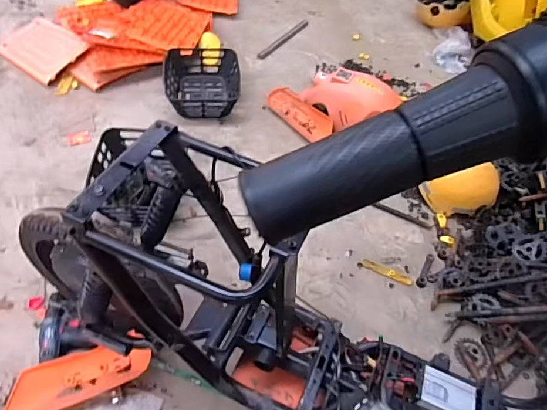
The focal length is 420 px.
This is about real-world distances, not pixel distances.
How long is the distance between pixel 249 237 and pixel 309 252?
0.528 meters

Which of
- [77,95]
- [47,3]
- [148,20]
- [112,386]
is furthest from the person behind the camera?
[47,3]

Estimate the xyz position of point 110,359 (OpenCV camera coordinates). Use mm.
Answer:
(-387, 369, 997)

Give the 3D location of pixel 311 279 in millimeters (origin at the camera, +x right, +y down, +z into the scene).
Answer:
(112, 221, 1246)

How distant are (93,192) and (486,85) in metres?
0.488

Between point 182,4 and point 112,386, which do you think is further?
point 182,4

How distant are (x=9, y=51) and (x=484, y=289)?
6.595 ft

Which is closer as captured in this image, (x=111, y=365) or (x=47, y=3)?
(x=111, y=365)

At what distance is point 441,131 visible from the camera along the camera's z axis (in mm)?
162

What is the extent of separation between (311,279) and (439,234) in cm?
49.3

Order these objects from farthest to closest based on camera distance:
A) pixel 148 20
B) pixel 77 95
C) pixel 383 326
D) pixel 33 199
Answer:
pixel 148 20
pixel 77 95
pixel 33 199
pixel 383 326

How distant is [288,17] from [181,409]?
196.8 cm

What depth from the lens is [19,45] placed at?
1.779m

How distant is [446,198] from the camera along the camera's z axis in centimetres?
143.6

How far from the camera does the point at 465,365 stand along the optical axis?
114.0 cm

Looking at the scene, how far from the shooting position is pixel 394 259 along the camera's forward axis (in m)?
1.324

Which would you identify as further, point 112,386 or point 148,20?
point 148,20

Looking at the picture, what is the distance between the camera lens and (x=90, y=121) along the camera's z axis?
5.208 ft

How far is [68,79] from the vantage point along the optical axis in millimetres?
1699

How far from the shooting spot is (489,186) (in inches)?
55.69

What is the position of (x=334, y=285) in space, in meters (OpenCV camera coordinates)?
(0.179, 0.238, 1.235)

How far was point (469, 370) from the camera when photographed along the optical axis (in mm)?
1135

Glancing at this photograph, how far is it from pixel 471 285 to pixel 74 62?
66.60 inches
